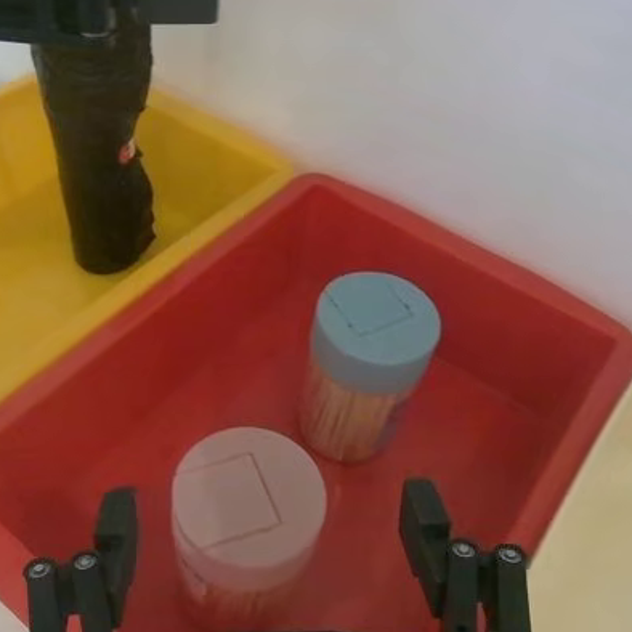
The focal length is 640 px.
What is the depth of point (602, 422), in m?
0.241
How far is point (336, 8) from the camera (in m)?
0.289
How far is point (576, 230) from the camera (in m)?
0.281
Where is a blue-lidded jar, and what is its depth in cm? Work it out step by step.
Location: (376, 332)
Endpoints: (309, 358), (418, 376)
Span in pixels = sqrt((418 - 309)^2 + (376 - 358)^2) = 110 px
Actual span: about 4.4 cm
Distance from the camera = focal length * actual span / span in pixels = 640 * 4.4 / 110 = 25.6 cm
